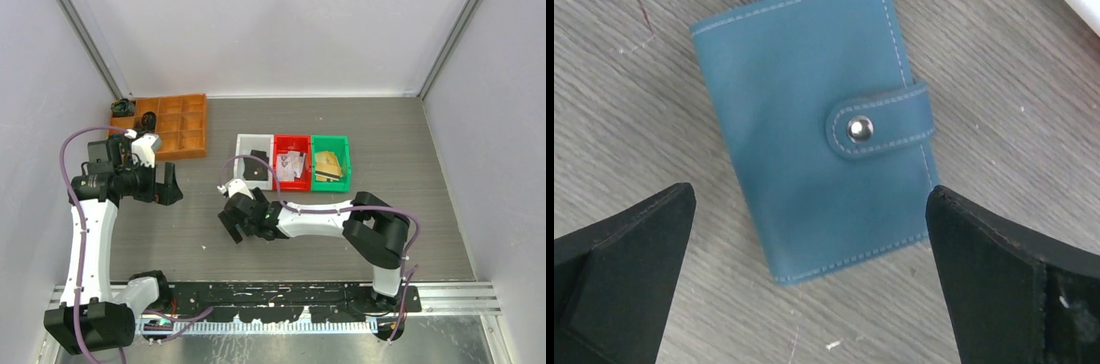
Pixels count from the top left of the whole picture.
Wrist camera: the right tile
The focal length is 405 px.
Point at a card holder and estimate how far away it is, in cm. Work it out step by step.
Pixel: (816, 126)
Edge pixels: (731, 158), (928, 90)
Apparent size = √((928 − 731)² + (158 − 90)²) = 208 px
Real size ≈ 7.7 cm
Depth = focal length × real size ÷ apparent size = 405 × 7.7 ÷ 208 = 15.0 cm
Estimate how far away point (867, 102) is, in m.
0.14
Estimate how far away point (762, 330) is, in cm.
18.3
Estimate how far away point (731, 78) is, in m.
0.14
